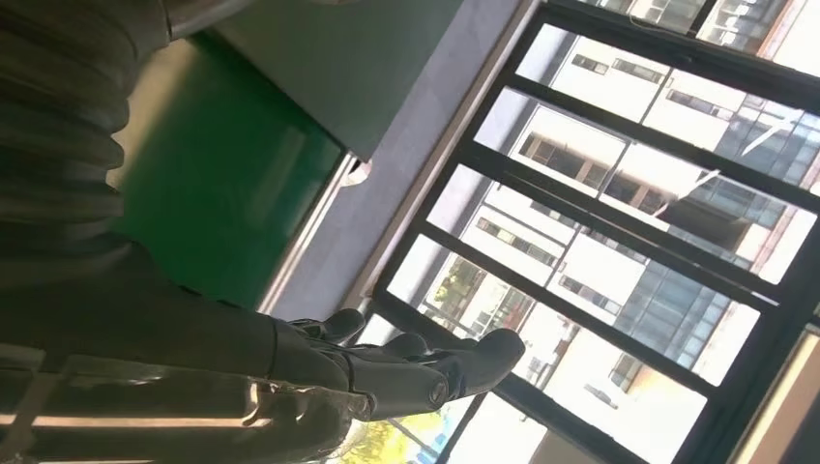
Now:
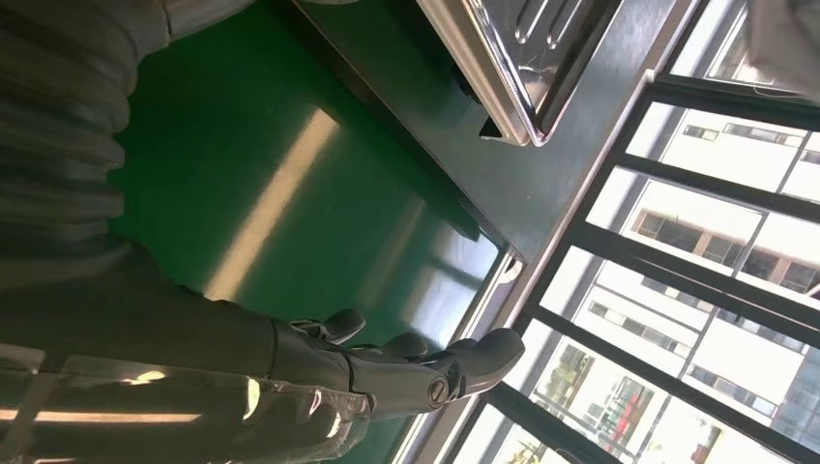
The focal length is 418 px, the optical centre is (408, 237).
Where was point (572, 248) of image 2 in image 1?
[460, 167]
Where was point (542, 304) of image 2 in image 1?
[430, 219]
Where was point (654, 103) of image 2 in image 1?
[545, 25]
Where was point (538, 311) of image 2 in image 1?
[425, 227]
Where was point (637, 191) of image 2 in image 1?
[527, 116]
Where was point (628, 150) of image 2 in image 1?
[518, 71]
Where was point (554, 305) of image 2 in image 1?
[442, 222]
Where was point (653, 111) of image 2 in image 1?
[544, 33]
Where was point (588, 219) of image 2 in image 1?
[476, 139]
